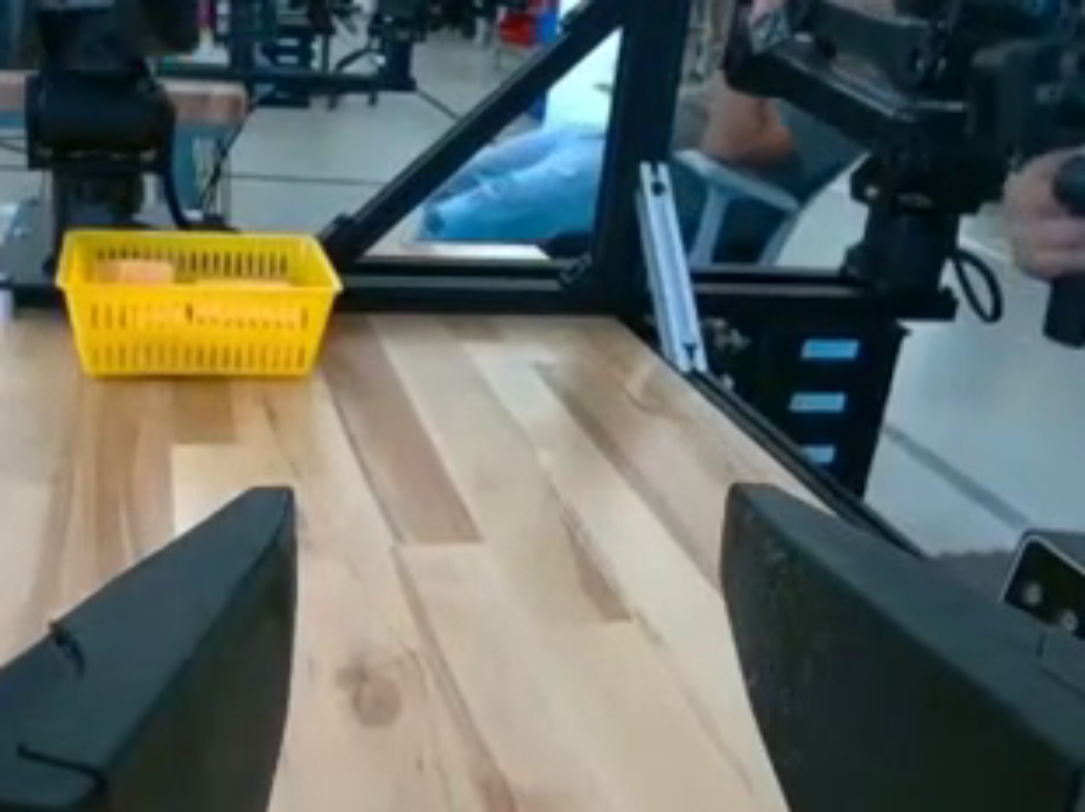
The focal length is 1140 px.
<question>Is the yellow bin at (232, 320) narrow enough to fit between fingers that open to 10 cm? Format: JSON</question>
<answer>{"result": false}</answer>
<question>Keeping the camera still, which direction would the yellow bin at (232, 320) have to move to be centred left-to-right in the image? Answer left or right. Format: JSON</question>
<answer>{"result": "right"}</answer>
